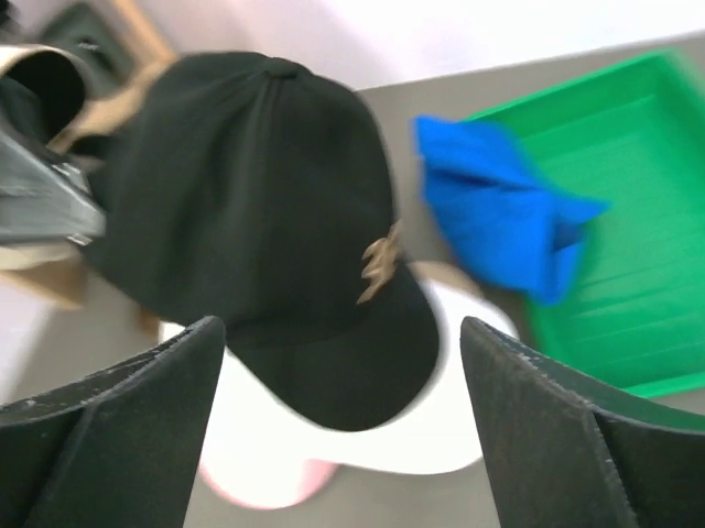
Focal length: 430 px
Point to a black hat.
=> [253, 209]
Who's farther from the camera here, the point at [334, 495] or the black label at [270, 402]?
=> I don't see a black label.
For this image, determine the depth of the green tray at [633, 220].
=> ~47.0 cm
